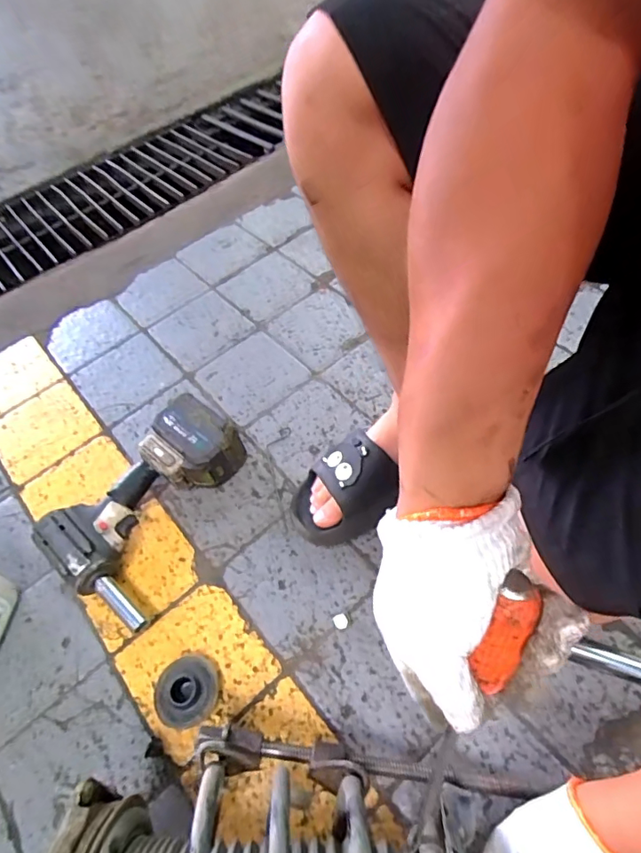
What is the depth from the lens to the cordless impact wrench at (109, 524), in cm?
66.1
